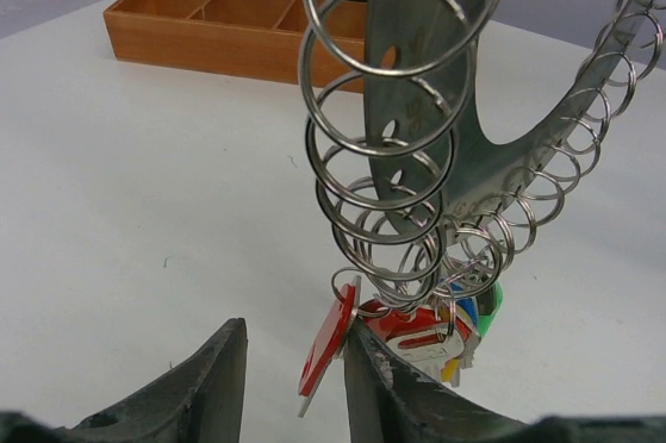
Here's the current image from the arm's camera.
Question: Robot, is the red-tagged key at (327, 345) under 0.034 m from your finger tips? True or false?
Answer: True

